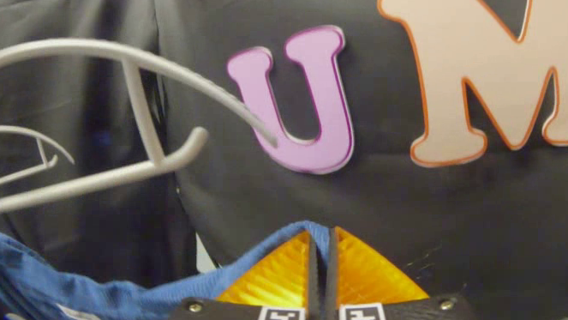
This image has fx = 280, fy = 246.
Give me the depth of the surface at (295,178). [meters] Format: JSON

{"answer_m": 0.569}

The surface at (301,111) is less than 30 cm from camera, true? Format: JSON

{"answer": false}

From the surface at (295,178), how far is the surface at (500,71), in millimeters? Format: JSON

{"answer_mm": 437}

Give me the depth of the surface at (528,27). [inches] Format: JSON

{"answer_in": 8.0}

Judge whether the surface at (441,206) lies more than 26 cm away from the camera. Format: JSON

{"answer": true}

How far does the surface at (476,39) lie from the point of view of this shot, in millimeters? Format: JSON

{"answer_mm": 254}

